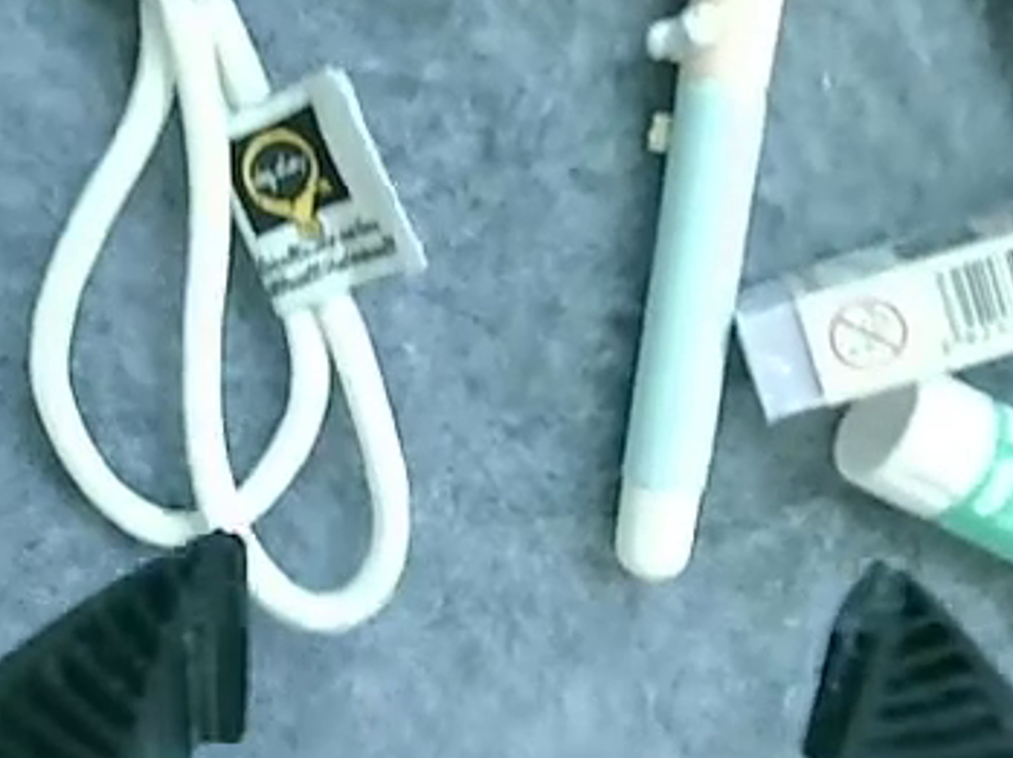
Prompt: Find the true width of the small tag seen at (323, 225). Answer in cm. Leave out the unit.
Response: 2.2

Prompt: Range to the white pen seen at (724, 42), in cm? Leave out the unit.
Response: 17.4

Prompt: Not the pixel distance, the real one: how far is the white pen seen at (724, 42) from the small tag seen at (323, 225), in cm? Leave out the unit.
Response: 5.9

